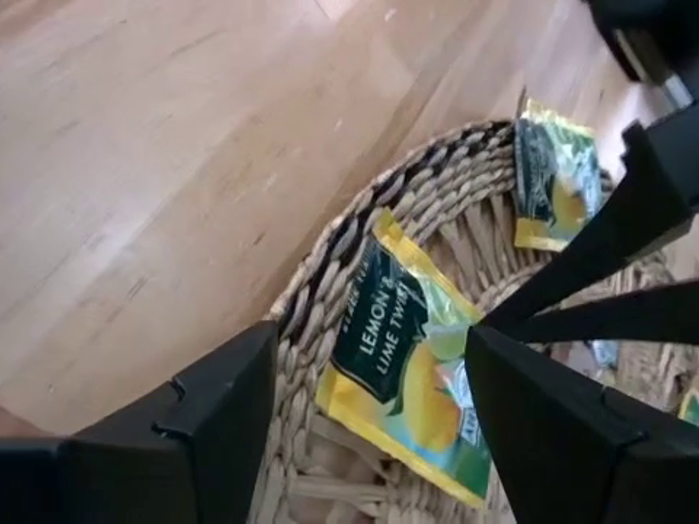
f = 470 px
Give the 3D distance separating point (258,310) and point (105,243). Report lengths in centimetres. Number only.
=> 3.9
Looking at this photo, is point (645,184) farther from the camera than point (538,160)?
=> no
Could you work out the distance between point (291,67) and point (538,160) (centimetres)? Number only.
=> 11.1
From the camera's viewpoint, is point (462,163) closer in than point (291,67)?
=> no
